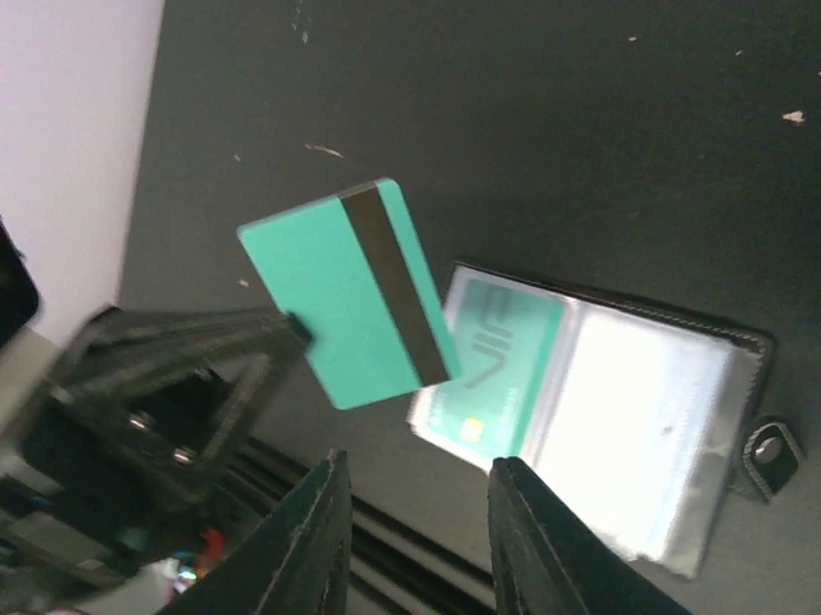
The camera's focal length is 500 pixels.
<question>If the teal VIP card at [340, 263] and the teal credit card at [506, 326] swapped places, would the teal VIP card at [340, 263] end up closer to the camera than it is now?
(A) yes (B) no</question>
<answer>B</answer>
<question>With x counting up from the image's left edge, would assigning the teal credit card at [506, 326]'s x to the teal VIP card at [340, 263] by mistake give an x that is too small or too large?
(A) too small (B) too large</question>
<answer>B</answer>
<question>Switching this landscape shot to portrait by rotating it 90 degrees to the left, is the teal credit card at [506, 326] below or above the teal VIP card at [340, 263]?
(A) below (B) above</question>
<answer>B</answer>
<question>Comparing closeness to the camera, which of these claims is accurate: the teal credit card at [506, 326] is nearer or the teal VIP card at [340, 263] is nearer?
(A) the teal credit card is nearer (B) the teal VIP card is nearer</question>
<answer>B</answer>
